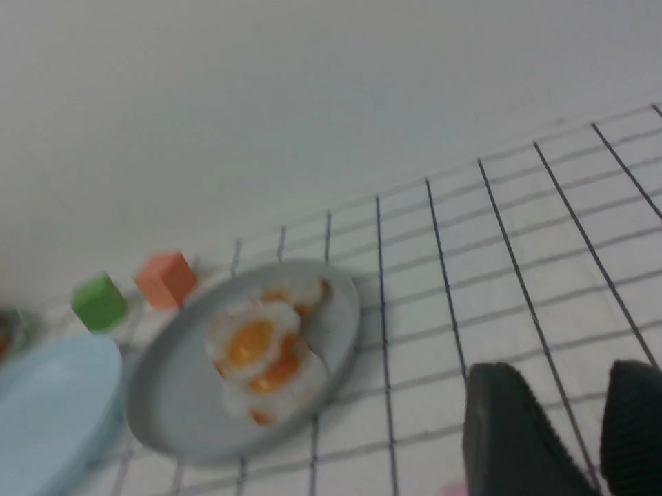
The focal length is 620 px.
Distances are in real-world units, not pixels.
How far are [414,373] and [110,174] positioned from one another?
1.256 feet

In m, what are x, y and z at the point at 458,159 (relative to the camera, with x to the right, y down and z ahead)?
(0.117, -0.081, 0.581)

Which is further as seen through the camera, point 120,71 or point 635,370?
point 120,71

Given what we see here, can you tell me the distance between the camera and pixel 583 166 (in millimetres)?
499

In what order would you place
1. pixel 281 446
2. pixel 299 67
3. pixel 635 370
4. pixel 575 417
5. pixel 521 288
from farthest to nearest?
pixel 299 67 → pixel 521 288 → pixel 281 446 → pixel 575 417 → pixel 635 370

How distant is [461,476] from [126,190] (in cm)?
44.3

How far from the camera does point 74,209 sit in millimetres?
641

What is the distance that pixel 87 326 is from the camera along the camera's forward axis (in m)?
0.587

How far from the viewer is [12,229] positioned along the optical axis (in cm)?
66.0

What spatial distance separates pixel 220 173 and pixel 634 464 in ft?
1.770

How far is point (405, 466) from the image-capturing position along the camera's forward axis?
0.338 metres

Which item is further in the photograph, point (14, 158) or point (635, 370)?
point (14, 158)

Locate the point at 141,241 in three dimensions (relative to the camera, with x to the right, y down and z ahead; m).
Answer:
(-0.201, -0.007, 0.655)

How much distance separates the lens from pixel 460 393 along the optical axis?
36.2 centimetres

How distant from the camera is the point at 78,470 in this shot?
0.432 m

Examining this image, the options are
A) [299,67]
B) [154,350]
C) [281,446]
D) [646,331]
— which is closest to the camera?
[646,331]

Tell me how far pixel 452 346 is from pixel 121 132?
377 millimetres

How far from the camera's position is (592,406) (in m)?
0.323

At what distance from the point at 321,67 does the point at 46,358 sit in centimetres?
36.1

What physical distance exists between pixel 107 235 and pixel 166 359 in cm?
21.5

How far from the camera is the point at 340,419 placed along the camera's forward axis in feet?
1.255

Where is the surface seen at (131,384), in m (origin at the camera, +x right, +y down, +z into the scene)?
(-0.150, 0.103, 0.465)
